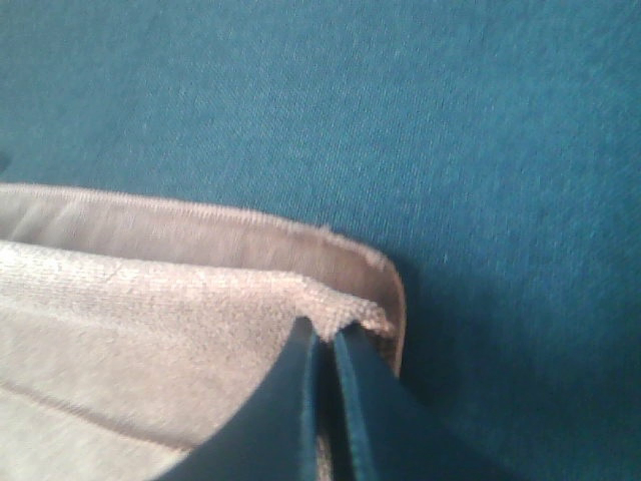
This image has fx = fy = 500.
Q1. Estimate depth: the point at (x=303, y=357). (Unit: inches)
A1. 3.7 inches.

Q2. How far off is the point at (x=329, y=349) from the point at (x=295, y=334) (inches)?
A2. 0.3 inches.

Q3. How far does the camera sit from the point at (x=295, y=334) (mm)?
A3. 105 millimeters.

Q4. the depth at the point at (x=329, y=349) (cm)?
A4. 10.4 centimeters.

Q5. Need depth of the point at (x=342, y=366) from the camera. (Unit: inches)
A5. 3.6 inches.

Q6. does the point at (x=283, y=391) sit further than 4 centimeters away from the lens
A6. Yes.

